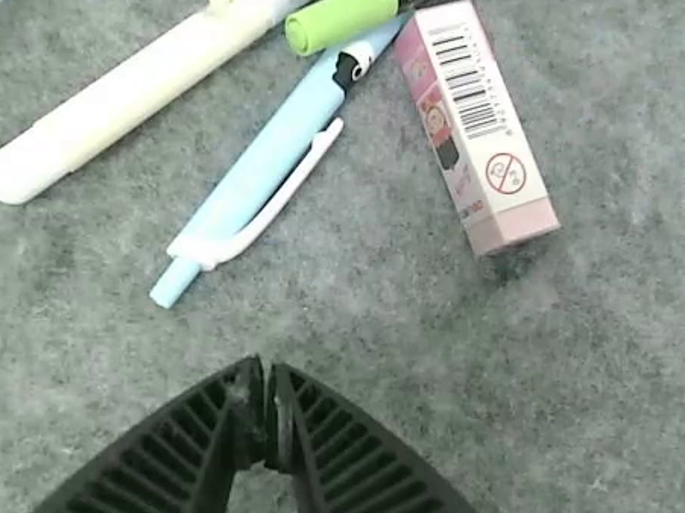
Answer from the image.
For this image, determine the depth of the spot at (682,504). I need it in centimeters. 16.9 cm
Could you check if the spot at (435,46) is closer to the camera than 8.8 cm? nope
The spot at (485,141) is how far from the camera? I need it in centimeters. 16.1 cm
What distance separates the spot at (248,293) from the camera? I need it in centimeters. 15.2 cm
